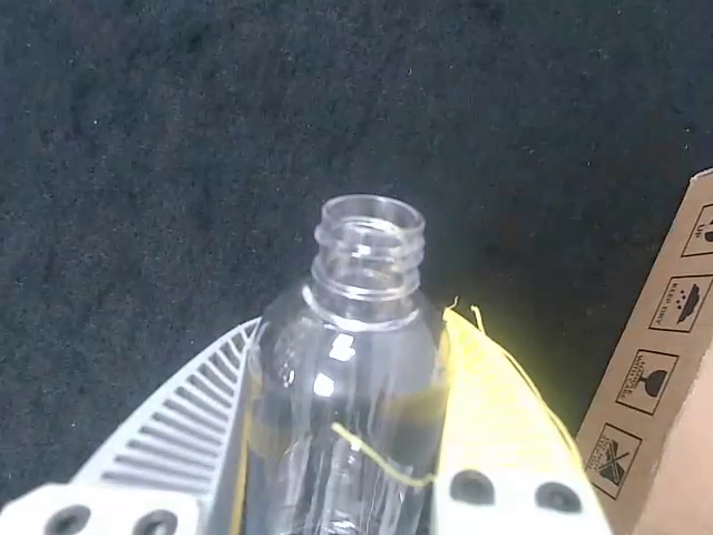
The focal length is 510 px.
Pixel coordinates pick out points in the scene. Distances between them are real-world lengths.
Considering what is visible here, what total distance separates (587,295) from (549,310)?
0.017 metres

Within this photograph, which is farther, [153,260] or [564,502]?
[153,260]

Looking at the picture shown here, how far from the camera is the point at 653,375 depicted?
0.179 metres

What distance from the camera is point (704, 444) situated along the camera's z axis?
15.6cm

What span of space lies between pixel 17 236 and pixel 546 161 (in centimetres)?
21.6

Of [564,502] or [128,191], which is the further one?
[128,191]

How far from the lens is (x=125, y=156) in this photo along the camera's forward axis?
8.06 inches

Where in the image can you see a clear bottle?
(358, 368)

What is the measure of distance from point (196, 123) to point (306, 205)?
2.20 inches

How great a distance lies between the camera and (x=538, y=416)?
9.4 cm

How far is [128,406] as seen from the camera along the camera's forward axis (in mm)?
199

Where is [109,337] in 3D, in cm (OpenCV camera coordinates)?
(-9.2, 3.0, 20.0)

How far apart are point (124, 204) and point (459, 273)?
13.8cm

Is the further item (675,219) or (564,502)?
(675,219)

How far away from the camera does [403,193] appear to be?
0.684 ft

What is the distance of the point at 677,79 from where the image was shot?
21.7 centimetres

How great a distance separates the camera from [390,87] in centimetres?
21.1

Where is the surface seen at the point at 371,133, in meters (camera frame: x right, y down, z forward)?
(0.012, -0.053, 0.210)
